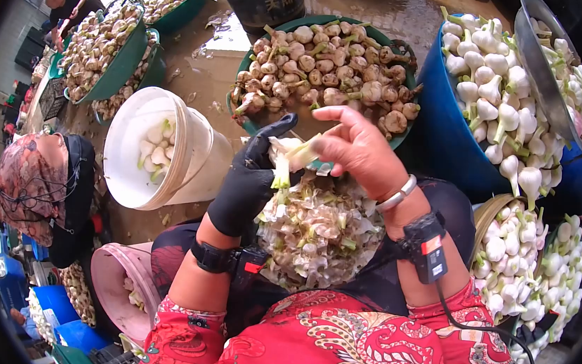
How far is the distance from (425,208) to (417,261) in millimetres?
62

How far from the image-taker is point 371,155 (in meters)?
0.210

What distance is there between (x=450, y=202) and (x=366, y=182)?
0.517ft

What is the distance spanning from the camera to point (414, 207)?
0.201 meters

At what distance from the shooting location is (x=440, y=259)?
0.164 m

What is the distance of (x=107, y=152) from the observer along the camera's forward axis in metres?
0.451

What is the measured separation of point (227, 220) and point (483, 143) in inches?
20.50

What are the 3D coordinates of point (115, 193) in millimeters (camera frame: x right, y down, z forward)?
(-459, 39, 423)

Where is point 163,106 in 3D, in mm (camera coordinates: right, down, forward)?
(-385, -219, 536)

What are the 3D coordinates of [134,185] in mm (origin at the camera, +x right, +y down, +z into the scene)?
(-485, 18, 543)

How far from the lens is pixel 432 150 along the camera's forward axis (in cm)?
50.1

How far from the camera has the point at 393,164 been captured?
20.7 centimetres

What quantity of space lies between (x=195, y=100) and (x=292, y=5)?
57.7 centimetres

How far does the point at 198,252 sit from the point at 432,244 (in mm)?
267

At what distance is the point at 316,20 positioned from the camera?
1.915 ft

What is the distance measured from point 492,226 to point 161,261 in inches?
23.32

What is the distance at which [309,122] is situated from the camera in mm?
586

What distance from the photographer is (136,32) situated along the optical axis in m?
0.545
